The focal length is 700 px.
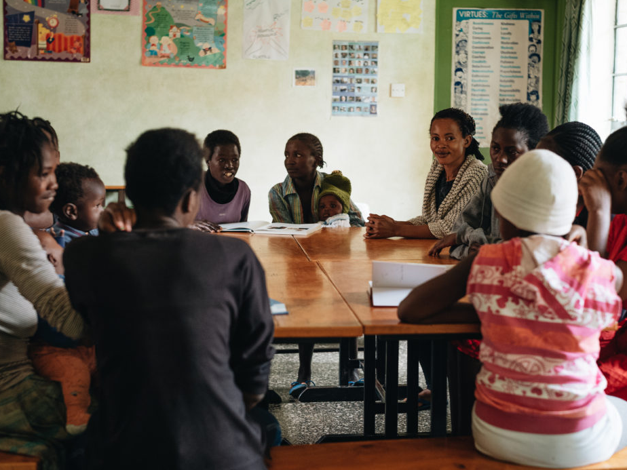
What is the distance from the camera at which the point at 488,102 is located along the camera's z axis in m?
5.02

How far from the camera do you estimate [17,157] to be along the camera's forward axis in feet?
4.84

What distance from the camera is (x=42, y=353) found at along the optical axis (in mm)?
1575

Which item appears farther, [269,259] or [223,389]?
[269,259]

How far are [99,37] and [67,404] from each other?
374 cm

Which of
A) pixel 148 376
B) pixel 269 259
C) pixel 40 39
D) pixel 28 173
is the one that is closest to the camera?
pixel 148 376

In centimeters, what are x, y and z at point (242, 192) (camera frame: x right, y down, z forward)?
(-35, -21, 352)

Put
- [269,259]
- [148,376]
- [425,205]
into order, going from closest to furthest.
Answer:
[148,376] → [269,259] → [425,205]

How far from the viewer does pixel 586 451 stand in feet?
4.39

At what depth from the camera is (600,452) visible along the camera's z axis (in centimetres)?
136

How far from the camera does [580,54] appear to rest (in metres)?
4.58

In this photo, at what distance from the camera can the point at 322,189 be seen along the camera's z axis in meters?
3.44

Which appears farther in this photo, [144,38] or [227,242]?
[144,38]

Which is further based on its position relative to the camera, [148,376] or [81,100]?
[81,100]

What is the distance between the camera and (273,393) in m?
3.01

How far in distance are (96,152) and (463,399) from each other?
11.4 feet

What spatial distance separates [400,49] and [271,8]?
0.94 meters

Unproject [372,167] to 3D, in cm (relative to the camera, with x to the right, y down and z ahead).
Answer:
(42, -49, 504)

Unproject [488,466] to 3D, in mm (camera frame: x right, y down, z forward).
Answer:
(348, 460, 1377)

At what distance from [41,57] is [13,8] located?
1.12 ft

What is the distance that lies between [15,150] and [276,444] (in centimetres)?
84

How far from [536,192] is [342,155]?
373 cm

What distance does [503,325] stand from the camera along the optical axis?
4.28 feet
